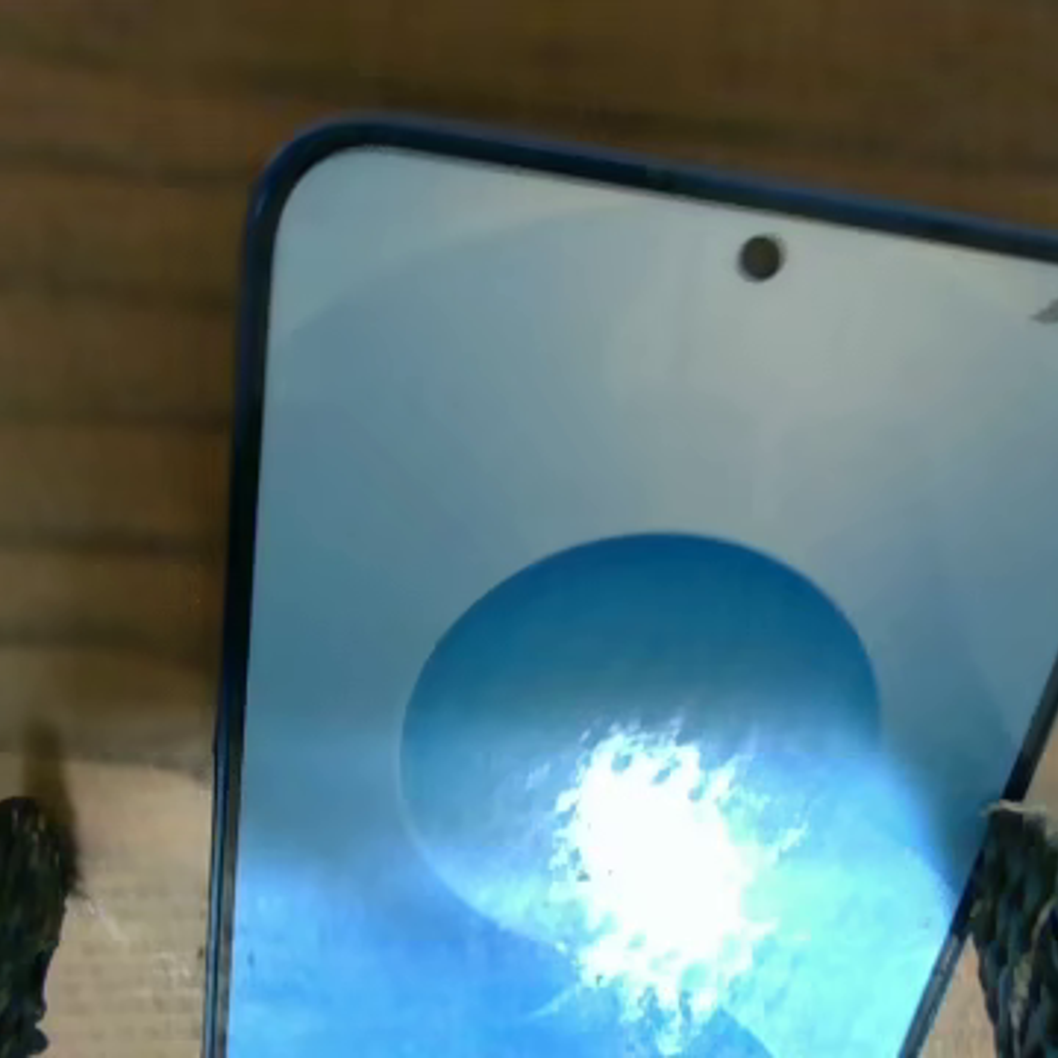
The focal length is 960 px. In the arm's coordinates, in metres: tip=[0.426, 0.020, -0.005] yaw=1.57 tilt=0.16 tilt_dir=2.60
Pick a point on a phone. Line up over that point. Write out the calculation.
Phone: pixel (700, 430)
Where the gripper would land: (524, 853)
Gap right in the picture ≈ 0.015 m
Gap up in the picture ≈ 0.044 m
Picture right, in the arm's axes = (cos(yaw), sin(yaw)) = (cos(1.57), sin(1.57)) = (0.001, 1.000)
Picture up, in the arm's axes = (-sin(yaw), cos(yaw)) = (-1.000, 0.001)
Move = gap right × picture right + gap up × picture up = 0.015 × (0.001, 1.000) + 0.044 × (-1.000, 0.001) = (-0.044, 0.015) m
New position = tip + move = (0.426, 0.020) + (-0.044, 0.015) = (0.382, 0.035) m
Length of the move = √((-0.044)² + 0.015²) = 0.046 m
Lined up before moving (within 0.02 m)? 0.046 ≥ 0.02, so no
